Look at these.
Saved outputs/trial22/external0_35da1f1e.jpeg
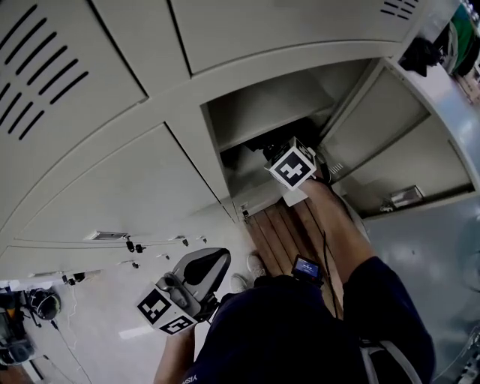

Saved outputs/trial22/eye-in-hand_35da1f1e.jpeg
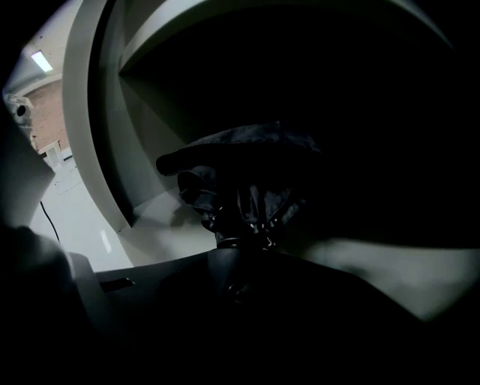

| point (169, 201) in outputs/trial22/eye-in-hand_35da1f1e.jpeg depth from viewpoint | 194mm |
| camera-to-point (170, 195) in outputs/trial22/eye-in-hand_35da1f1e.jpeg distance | 203mm |
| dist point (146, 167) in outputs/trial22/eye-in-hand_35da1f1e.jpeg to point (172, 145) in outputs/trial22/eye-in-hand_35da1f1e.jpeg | 57mm |
